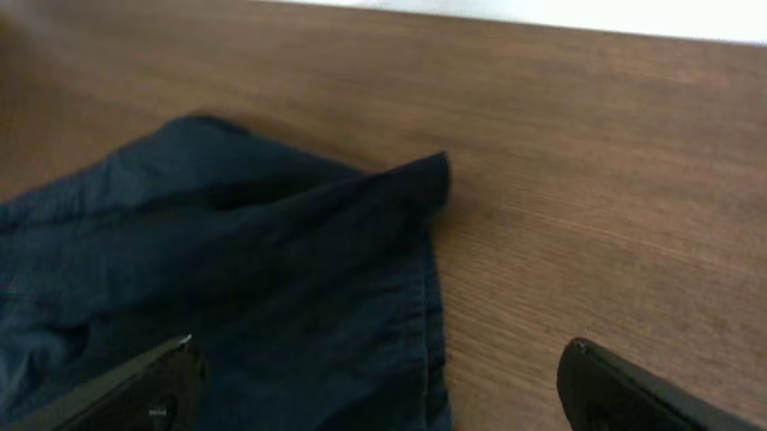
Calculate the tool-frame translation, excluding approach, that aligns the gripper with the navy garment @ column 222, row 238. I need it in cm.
left: 11.3 cm, down: 5.9 cm
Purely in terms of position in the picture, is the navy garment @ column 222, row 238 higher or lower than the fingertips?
higher
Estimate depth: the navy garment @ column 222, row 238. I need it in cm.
27.6 cm
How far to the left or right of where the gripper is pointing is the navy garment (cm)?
left: 11.3 cm
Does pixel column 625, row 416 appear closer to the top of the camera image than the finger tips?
no
